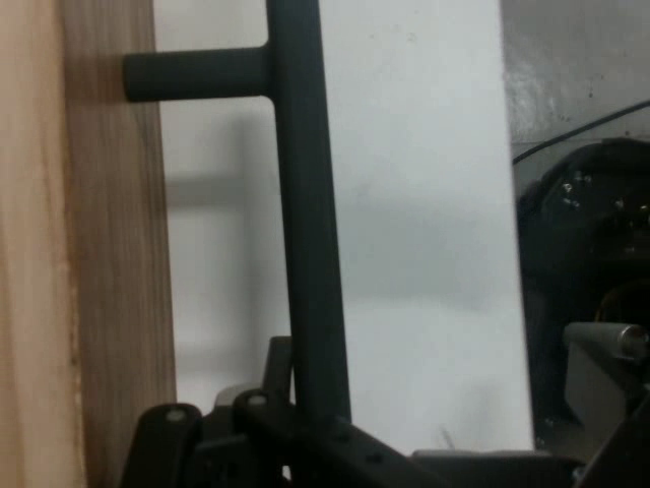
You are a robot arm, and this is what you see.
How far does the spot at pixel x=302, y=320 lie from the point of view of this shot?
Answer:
5.3 inches.
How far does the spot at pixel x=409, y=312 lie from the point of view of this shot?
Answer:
9.8 inches.
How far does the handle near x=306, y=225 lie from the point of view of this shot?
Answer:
5.3 inches.
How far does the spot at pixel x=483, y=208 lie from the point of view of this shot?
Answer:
9.9 inches.
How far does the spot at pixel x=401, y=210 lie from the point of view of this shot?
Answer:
9.9 inches.
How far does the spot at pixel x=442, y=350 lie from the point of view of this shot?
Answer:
9.8 inches.
